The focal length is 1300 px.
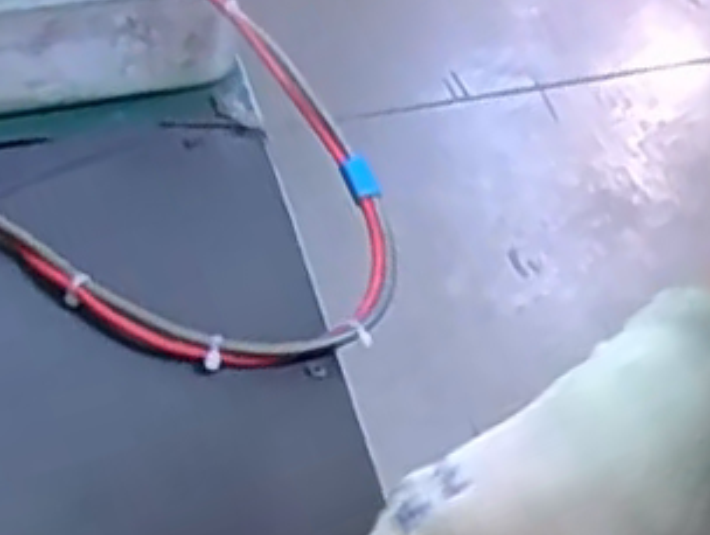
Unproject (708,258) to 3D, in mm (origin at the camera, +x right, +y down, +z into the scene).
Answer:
(436, -12, 1645)

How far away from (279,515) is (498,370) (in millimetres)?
1010

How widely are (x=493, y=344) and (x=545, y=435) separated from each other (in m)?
1.13

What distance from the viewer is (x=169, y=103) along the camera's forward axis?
57.9cm

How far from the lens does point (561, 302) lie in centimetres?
151.1

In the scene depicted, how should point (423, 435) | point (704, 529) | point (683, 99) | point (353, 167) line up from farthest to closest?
point (683, 99), point (423, 435), point (353, 167), point (704, 529)

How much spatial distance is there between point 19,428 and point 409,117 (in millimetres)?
1280

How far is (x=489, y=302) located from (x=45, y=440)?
106.3 cm

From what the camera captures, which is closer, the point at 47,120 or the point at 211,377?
the point at 211,377

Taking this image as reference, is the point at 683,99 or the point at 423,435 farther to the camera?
the point at 683,99

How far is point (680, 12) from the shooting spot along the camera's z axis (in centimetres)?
198.6

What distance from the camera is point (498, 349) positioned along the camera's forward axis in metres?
1.44

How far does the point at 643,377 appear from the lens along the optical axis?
0.32 metres

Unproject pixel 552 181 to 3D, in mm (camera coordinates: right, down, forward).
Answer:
(247, -109, 1654)

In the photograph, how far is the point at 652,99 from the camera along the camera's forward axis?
1.81 m

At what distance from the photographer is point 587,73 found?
186.5cm

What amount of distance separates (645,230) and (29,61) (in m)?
1.17

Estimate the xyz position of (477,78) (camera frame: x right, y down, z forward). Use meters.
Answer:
(0.168, -0.261, 1.809)

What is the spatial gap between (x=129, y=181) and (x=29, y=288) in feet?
0.24

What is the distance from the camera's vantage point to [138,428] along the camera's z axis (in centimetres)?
45.6

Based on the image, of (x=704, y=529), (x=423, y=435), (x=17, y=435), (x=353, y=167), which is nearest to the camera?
(x=704, y=529)

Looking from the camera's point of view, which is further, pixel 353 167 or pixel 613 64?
pixel 613 64

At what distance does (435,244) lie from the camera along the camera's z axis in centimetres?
152.2
